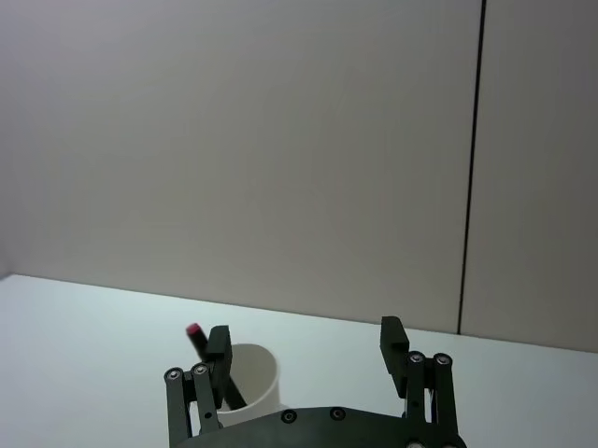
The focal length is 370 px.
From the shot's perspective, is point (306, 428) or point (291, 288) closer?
point (306, 428)

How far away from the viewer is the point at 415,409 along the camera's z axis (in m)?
0.120

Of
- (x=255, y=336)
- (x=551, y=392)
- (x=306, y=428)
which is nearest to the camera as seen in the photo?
(x=306, y=428)

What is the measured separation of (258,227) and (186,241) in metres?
0.154

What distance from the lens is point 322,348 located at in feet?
1.849

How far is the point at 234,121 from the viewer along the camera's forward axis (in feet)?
1.832

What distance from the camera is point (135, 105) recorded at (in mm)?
593

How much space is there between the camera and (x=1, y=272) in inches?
33.95

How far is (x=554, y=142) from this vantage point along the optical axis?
44.4 centimetres

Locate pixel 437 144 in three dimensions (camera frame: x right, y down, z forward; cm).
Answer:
(18.2, -10.6, 48.6)

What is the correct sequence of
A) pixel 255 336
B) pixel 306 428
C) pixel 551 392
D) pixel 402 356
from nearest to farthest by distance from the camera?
pixel 306 428 → pixel 402 356 → pixel 551 392 → pixel 255 336

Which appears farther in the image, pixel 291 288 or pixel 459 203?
pixel 291 288

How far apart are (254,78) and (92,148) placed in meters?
0.344

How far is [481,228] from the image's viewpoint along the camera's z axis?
1.679ft

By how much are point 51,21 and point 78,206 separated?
1.076 ft

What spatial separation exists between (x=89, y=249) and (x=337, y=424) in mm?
813

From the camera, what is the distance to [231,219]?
63.3cm

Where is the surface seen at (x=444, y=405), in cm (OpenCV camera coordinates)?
(4.8, 6.1, 12.2)

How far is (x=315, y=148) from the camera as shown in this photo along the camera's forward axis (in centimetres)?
53.8

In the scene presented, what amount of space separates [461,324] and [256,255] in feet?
1.167

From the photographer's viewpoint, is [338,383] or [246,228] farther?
[246,228]

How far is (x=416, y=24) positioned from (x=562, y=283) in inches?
15.83

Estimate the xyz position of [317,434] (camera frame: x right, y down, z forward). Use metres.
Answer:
(0.004, 0.053, 0.091)
